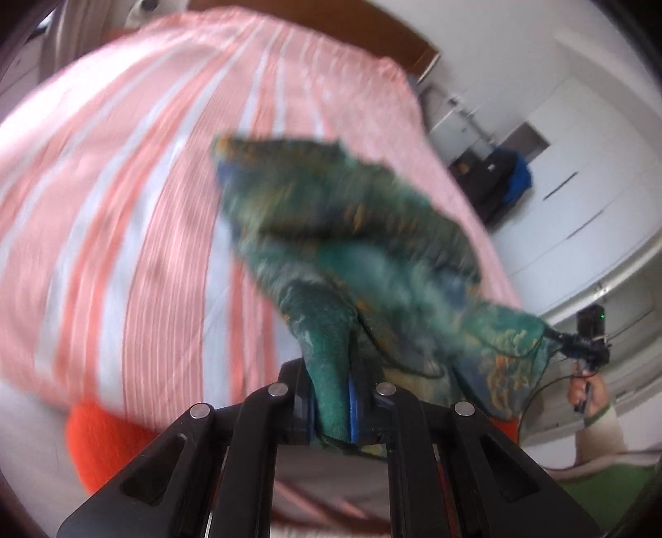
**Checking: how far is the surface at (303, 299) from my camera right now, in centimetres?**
It's roughly 10.5 cm from the lens.

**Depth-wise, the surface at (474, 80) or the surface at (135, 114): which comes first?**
The surface at (135, 114), it seems.

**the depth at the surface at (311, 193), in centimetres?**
About 12.7 cm from the camera.

